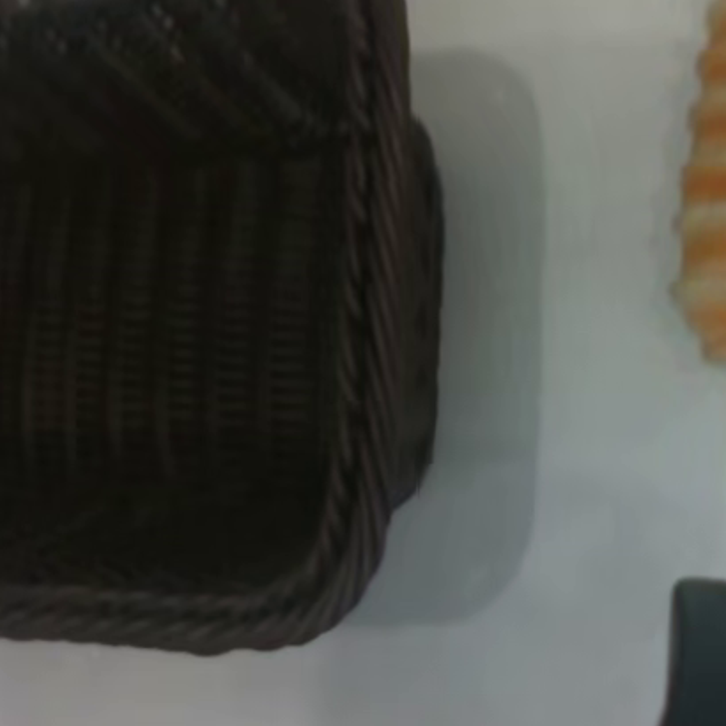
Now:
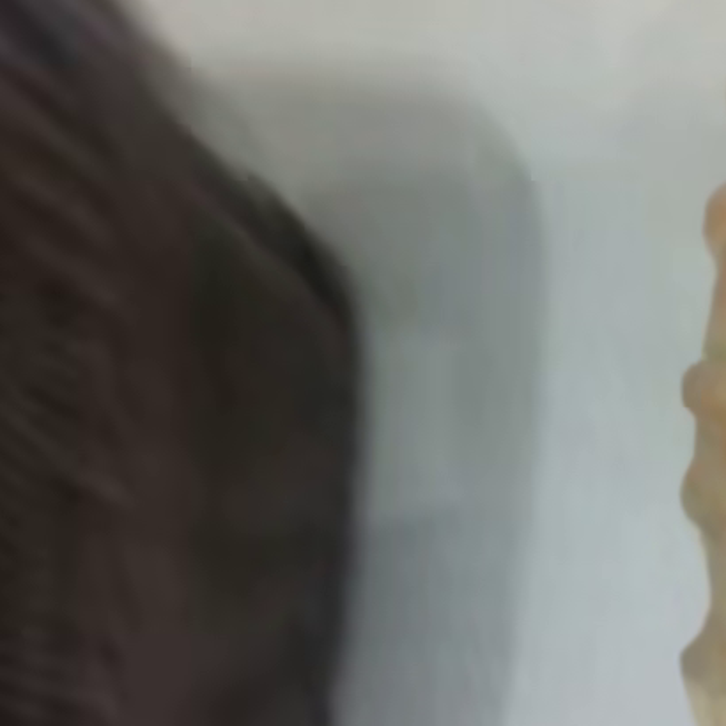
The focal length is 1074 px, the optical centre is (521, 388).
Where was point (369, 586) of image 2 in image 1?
[451, 324]
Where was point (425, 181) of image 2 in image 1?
[462, 82]
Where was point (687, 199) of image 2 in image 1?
[612, 62]
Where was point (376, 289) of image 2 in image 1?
[438, 149]
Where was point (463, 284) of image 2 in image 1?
[490, 135]
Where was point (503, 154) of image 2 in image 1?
[506, 58]
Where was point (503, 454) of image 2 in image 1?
[525, 226]
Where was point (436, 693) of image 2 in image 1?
[500, 375]
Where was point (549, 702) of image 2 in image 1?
[568, 361]
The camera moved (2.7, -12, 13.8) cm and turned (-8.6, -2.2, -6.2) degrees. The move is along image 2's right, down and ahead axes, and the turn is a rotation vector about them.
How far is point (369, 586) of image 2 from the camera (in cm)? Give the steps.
In image 1: (451, 324)
Lens distortion: small
Corrected for the turn = (451, 324) rotated by (8.6, 2.2, 6.2) degrees = (508, 155)
Disparity in y = 155 - 586 = -431 px
Pixels from centre = 155 - 388 = -233 px
Depth = (focal length * move down - pixels from centre * move ahead) / disparity = (1074 * (-12) - (-233) * 13.8) / (-431) = (-12888 - (-3215.4)) / (-431) = -9672.6 / (-431) = 22.4 cm
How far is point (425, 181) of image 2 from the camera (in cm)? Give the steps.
In image 1: (462, 82)
Lens distortion: small
Corrected for the turn = (462, 82) rotated by (8.6, 2.2, 6.2) degrees = (545, -104)
Disparity in y = -104 - 181 = -285 px
Pixels from centre = -104 - 388 = -492 px
Depth = (focal length * move down - pixels from centre * move ahead) / disparity = (1074 * (-12) - (-492) * 13.8) / (-285) = (-12888 - (-6789.6)) / (-285) = -6098.4 / (-285) = 21.4 cm
